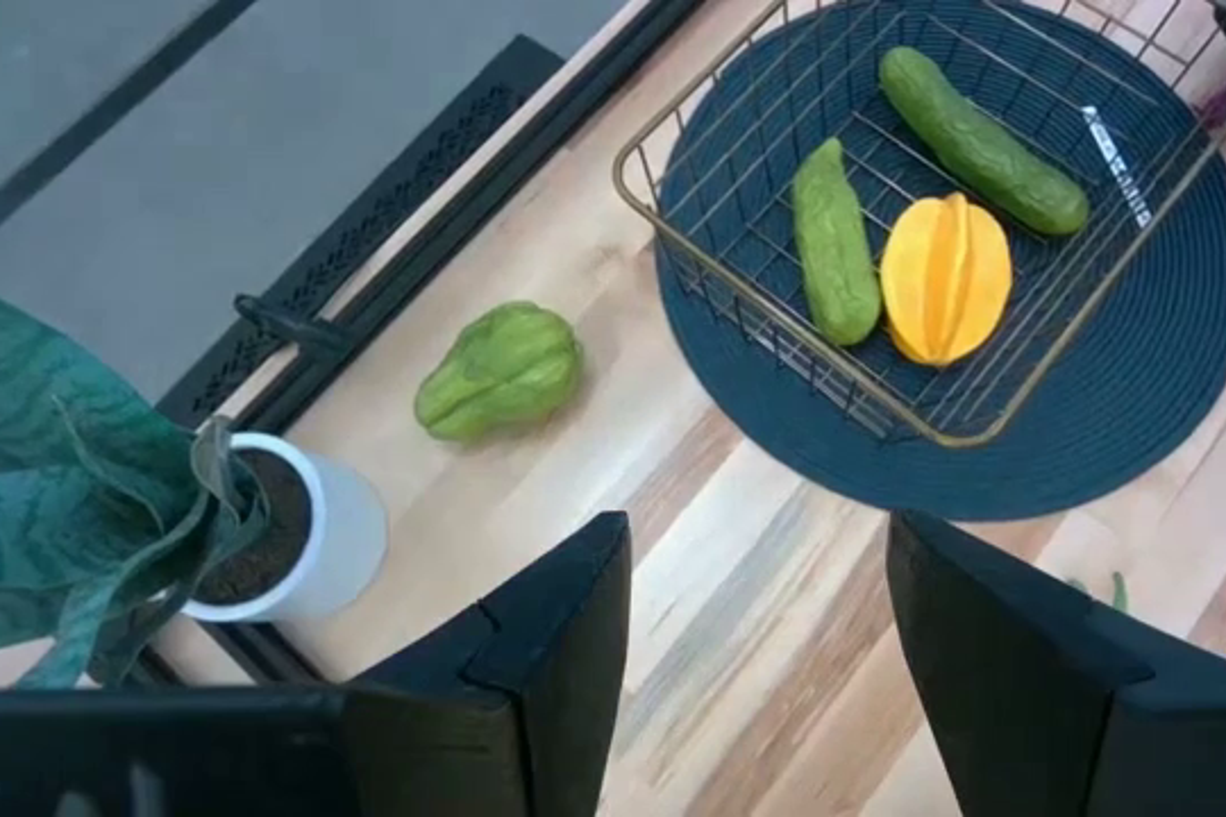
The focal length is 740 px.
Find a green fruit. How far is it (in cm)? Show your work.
Pixel: (505, 377)
Opposite edges: (424, 425), (571, 327)
Size in the image = √((571 − 424)² + (425 − 327)²) = 177 px
Physical size ≈ 10.3 cm
Distance from the camera = focal length × physical size ÷ size in the image = 740 × 10.3 ÷ 177 = 43.1 cm
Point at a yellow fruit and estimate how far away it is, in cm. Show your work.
Pixel: (947, 257)
Opposite edges: (934, 201), (960, 358)
Size in the image = √((960 − 934)² + (358 − 201)²) = 159 px
Physical size ≈ 9.3 cm
Distance from the camera = focal length × physical size ÷ size in the image = 740 × 9.3 ÷ 159 = 43.3 cm
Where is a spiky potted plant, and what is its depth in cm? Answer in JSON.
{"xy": [126, 514], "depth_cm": 29.4}
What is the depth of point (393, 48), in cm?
158.5
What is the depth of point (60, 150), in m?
1.559
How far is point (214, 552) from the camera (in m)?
0.293
